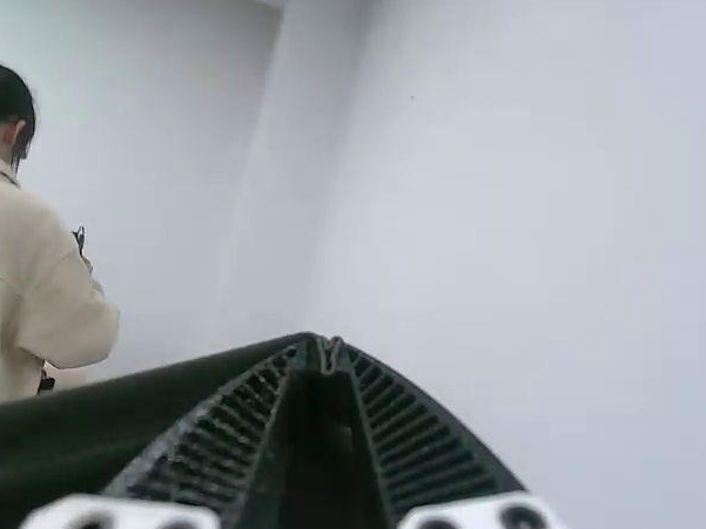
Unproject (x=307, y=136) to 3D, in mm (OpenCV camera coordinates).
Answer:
(-113, -317, 1314)

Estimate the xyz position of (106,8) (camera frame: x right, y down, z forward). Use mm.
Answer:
(-771, -801, 1668)

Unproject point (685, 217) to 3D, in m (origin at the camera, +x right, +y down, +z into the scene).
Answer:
(0.317, -0.045, 0.509)

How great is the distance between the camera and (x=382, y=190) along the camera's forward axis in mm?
1036

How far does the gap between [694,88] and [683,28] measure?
77 millimetres

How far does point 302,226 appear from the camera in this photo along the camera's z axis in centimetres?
129.5

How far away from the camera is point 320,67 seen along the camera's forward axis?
52.39 inches

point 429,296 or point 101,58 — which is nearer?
point 429,296

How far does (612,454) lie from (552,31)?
546 mm

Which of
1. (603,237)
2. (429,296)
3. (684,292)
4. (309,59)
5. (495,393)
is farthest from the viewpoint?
(309,59)

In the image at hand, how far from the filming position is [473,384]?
70.0cm

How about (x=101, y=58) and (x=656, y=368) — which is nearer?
(x=656, y=368)

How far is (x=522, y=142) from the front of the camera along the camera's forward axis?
72.8cm

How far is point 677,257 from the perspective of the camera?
506mm

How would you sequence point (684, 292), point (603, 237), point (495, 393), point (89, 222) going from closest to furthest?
point (684, 292)
point (603, 237)
point (495, 393)
point (89, 222)

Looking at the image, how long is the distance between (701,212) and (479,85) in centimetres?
43.5

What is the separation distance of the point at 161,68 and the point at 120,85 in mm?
136

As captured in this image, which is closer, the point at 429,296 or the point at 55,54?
the point at 429,296

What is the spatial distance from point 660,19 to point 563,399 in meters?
0.43

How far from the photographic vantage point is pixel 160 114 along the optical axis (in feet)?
5.54

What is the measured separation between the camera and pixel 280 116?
4.305ft

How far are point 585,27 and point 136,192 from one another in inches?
54.03

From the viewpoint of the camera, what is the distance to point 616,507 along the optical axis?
1.648 feet
